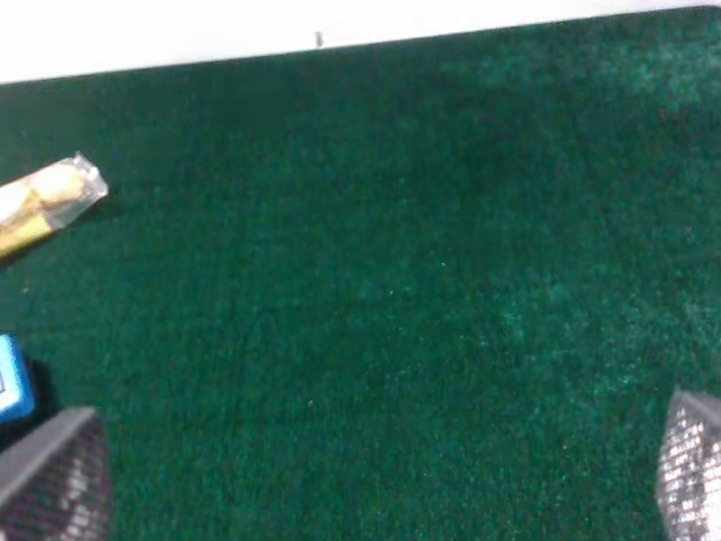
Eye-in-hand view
Tell me if the snack at (x=35, y=206) is beyond 20 cm from the camera. Answer yes or no. (Use "absent" if it's out of view.)
Answer:
Yes.
